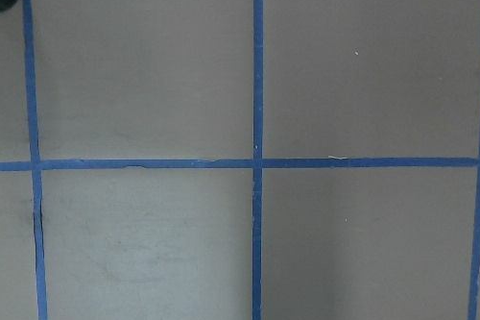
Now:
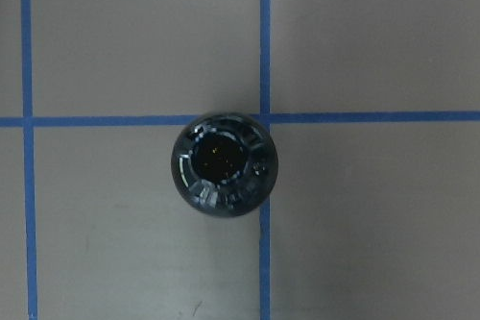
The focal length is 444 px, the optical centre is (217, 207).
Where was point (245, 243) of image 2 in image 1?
[10, 54]
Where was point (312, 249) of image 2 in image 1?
[73, 59]
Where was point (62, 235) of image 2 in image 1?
out of view
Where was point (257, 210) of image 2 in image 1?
[21, 22]
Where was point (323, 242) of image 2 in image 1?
[83, 52]
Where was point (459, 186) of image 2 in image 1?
out of view
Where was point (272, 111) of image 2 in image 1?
out of view
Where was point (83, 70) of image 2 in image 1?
out of view
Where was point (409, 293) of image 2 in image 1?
[165, 101]
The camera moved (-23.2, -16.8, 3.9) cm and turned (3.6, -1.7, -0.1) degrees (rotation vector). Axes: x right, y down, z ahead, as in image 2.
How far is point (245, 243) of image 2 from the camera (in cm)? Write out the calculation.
Match in image 1: (10, 54)
Lens distortion: small
Corrected for the turn = (10, 54) rotated by (-3.6, 1.7, 0.1) degrees = (30, 86)
Parallax in x = 30 − 245 = -215 px
Pixels from centre = 30 − 217 = -187 px
Depth = (focal length × move right − pixels from centre × move ahead) / parallax = (444 × (-23.2) − (-187) × 3.9) / (-215) = (-10300.8 − (-729.3)) / (-215) = -9571.5 / (-215) = 44.5 cm
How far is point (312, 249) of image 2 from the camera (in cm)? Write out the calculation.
Match in image 1: (73, 59)
Lens distortion: small
Corrected for the turn = (73, 59) rotated by (-3.6, 1.7, 0.1) degrees = (90, 90)
Parallax in x = 90 − 312 = -222 px
Pixels from centre = 90 − 217 = -127 px
Depth = (focal length × move right − pixels from centre × move ahead) / parallax = (444 × (-23.2) − (-127) × 3.9) / (-222) = (-10300.8 − (-495.3)) / (-222) = -9805.5 / (-222) = 44.2 cm
